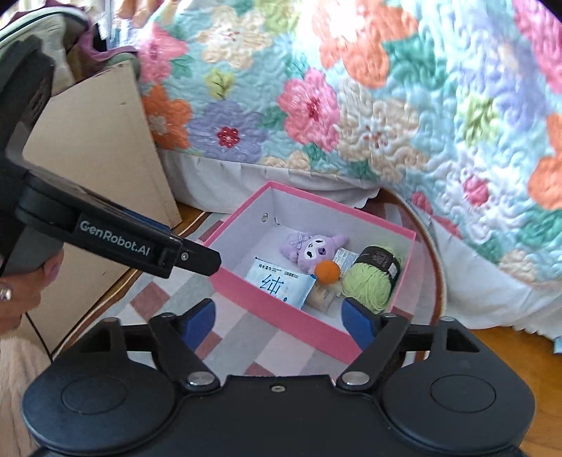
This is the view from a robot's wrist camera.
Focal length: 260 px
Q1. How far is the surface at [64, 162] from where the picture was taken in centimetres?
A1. 30.0 centimetres

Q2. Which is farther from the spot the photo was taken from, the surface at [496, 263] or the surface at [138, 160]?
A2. the surface at [138, 160]

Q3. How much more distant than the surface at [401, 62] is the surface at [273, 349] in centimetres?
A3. 15.7 centimetres

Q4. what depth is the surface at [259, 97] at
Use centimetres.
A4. 43.3 centimetres

